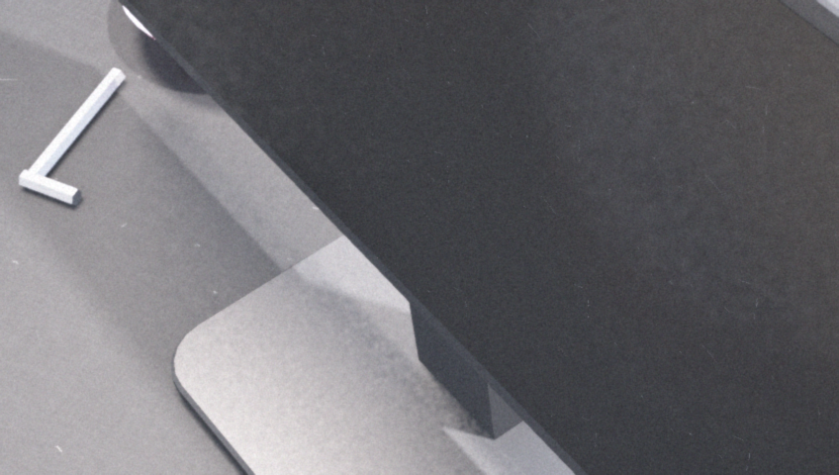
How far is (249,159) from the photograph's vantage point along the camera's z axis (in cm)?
97.3

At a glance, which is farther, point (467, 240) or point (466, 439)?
point (466, 439)

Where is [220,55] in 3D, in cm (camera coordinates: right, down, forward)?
(-8.5, -7.7, 84.7)

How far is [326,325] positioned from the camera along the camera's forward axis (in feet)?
2.924

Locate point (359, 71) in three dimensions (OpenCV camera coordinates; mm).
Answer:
(-21, -59, 713)

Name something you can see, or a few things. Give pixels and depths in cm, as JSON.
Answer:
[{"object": "hex key", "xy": [65, 141], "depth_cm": 98.5}]

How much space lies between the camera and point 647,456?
26.59 inches

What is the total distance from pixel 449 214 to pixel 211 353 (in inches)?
8.34

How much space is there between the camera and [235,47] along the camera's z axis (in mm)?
822

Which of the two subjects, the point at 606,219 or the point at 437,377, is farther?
the point at 437,377

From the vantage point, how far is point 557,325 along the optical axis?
0.681 metres

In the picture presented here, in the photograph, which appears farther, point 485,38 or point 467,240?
point 467,240

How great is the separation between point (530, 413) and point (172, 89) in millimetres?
337

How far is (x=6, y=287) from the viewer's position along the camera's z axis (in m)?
0.937

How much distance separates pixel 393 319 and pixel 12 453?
7.01 inches

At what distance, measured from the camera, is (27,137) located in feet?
3.276

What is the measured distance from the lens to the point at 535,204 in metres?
0.641
